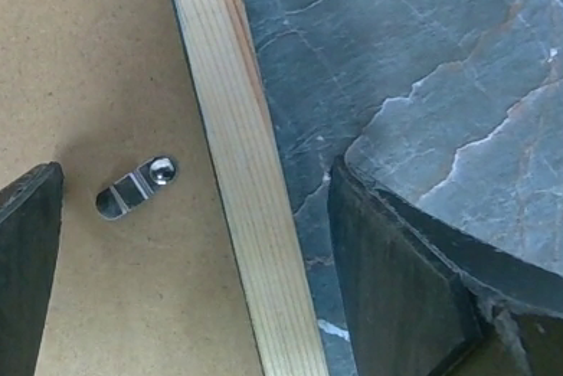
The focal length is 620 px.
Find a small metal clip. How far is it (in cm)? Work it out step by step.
Location: (134, 189)
Edge pixels: (100, 211), (174, 161)
Apparent span = sqrt((174 - 100)**2 + (211 - 161)**2) = 89 px
True span ~ 2.3 cm
Depth = focal length * true span / apparent span = 620 * 2.3 / 89 = 16.0 cm
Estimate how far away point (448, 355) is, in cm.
7.7
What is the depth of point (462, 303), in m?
0.073
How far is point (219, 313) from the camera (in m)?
0.162
